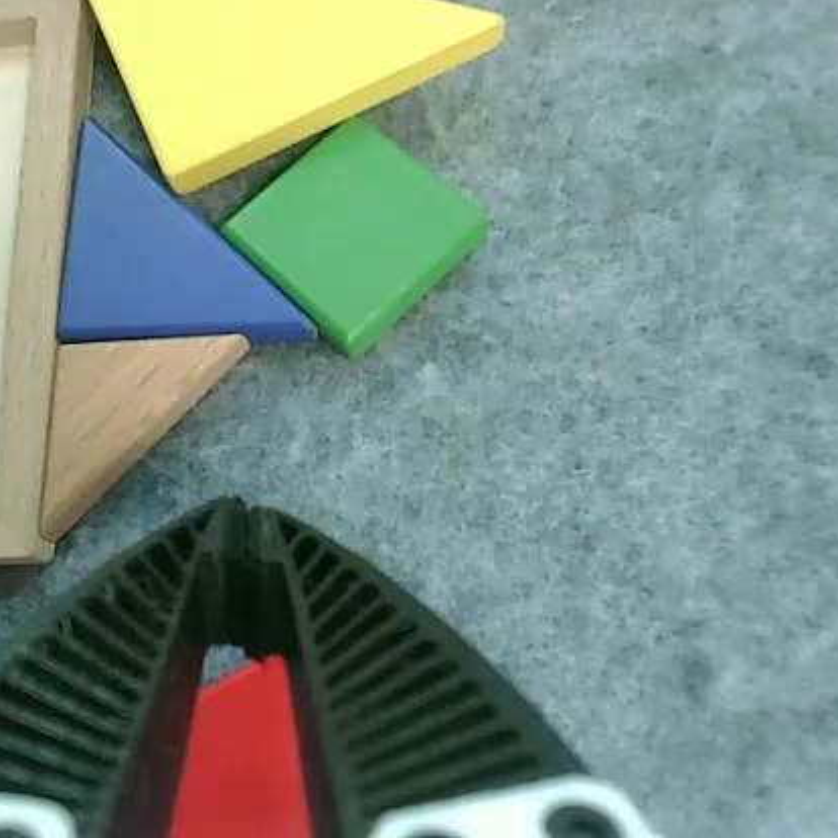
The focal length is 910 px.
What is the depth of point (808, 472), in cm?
14.8
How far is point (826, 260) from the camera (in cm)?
16.0
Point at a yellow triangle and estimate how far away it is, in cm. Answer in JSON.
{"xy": [256, 45], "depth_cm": 17.1}
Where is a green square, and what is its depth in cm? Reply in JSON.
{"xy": [357, 229], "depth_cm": 16.3}
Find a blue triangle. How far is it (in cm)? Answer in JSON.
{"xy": [138, 252], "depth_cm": 16.8}
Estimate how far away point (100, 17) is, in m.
0.180
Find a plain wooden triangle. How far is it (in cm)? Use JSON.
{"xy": [116, 415], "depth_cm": 15.8}
